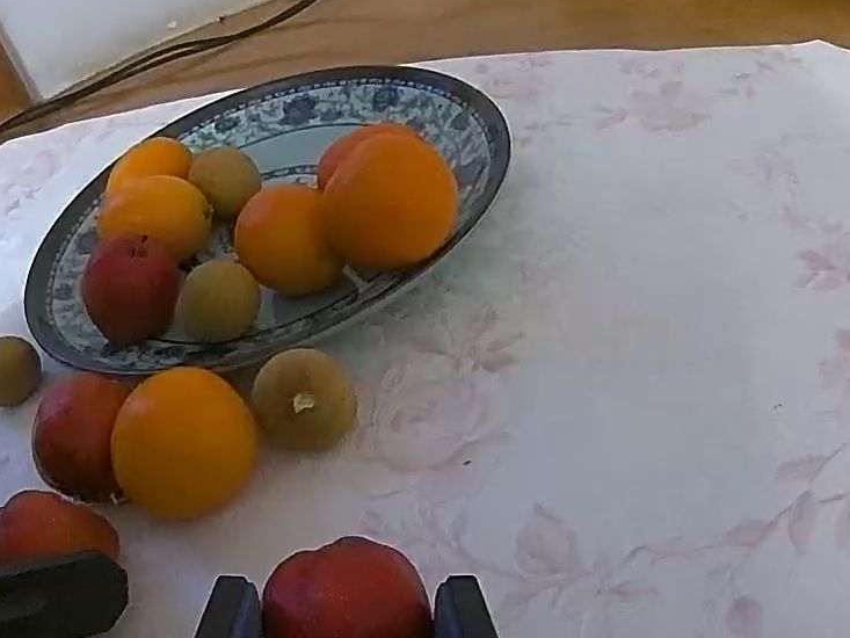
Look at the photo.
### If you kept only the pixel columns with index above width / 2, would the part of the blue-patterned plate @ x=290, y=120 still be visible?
No

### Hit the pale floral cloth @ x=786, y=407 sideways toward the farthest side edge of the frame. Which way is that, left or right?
Left

